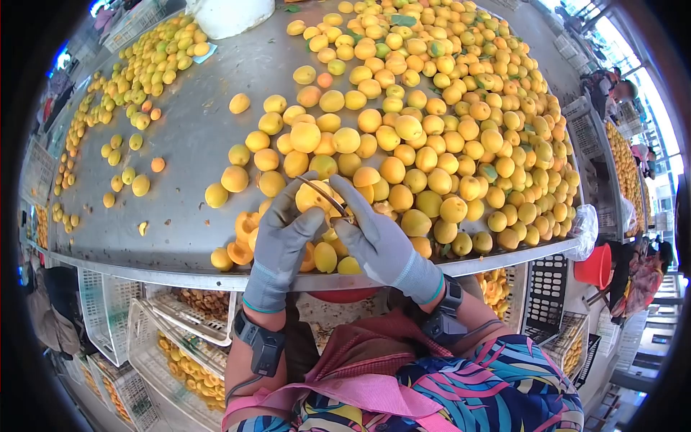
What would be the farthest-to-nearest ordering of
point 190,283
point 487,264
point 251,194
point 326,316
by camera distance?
point 326,316 → point 251,194 → point 487,264 → point 190,283

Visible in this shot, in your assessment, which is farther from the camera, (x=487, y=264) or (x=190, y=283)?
(x=487, y=264)

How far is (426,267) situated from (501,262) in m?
0.227

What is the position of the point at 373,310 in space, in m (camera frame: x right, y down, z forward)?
(0.066, 0.314, 0.761)

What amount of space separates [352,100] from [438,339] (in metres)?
0.422

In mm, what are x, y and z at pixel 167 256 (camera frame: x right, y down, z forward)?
(-397, 69, 338)

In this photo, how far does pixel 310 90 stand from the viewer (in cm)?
36.5

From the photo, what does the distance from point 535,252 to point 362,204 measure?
436 millimetres

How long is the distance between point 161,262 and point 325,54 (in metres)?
0.585

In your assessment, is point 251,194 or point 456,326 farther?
point 251,194

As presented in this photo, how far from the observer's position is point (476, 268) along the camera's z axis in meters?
0.356

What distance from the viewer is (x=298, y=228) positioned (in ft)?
0.783

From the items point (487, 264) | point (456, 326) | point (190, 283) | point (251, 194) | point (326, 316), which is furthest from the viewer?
point (326, 316)

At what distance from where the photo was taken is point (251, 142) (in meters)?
0.345

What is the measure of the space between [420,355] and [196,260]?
455mm

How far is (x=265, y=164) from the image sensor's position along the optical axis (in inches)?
13.79

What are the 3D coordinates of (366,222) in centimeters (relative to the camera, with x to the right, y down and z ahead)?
(1.2, -0.2, 24.2)

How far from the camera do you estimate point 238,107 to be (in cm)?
35.5

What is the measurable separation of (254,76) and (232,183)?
11.04 inches

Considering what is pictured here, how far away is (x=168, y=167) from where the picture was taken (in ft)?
1.138

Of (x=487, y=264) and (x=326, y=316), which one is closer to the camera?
(x=487, y=264)

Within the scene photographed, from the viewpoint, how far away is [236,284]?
12.22 inches

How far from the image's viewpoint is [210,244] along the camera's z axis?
1.156ft
